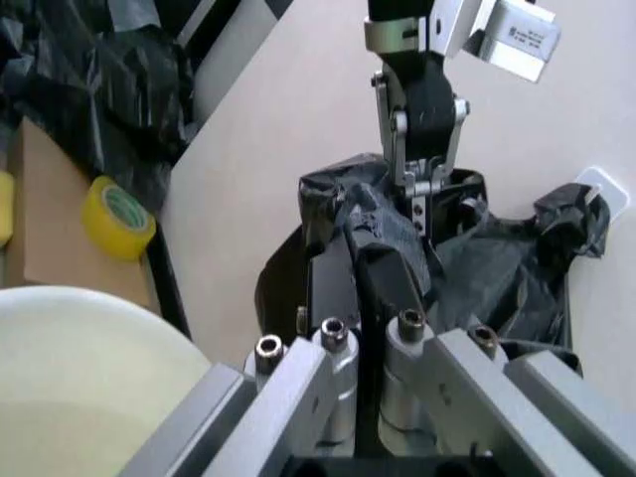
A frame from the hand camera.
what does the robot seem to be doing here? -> handling a black plastic bag
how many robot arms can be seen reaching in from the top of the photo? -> there's one arm coming in from the top.
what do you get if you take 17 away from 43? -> 26
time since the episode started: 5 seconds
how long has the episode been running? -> 5 seconds
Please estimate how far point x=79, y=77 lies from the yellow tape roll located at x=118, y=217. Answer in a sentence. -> Between point x=79, y=77 and the yellow tape roll located at x=118, y=217, the distance is 23.6 centimetres.
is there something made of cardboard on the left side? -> yes, there's a brown cardboard piece on the left.
